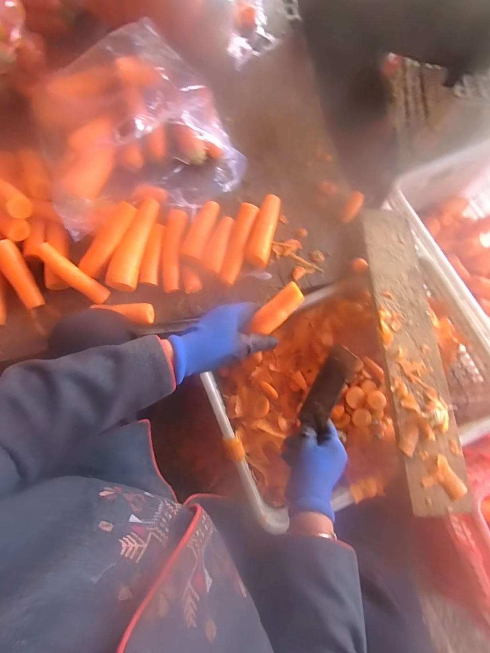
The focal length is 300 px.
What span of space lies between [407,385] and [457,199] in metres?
0.621

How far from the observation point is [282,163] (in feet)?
2.096

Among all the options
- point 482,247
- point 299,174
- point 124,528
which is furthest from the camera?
point 482,247

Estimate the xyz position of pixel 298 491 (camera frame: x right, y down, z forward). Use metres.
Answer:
(0.073, 0.226, 0.410)

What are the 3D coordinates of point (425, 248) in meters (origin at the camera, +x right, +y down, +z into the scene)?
(0.374, -0.161, 0.621)

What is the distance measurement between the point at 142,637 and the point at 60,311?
1.757 feet

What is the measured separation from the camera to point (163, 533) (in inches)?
10.16

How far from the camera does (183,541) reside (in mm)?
246

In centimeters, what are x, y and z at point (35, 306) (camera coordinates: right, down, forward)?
(-38.4, -3.6, 55.0)

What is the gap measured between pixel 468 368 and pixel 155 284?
0.668m

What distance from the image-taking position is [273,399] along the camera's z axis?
1.958 ft

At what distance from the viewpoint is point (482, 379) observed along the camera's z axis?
0.611 m

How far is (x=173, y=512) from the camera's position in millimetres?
292

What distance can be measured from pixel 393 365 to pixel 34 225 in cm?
70.6

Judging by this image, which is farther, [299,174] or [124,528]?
[299,174]

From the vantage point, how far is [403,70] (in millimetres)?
914

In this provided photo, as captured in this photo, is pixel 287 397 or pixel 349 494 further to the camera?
pixel 287 397

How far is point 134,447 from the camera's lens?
44.8 centimetres

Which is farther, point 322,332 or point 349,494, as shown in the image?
point 322,332

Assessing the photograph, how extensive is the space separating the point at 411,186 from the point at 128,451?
0.816 m

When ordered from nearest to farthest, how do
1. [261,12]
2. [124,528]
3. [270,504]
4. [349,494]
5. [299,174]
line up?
1. [124,528]
2. [349,494]
3. [270,504]
4. [299,174]
5. [261,12]

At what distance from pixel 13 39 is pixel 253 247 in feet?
1.944

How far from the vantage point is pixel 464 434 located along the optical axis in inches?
21.80
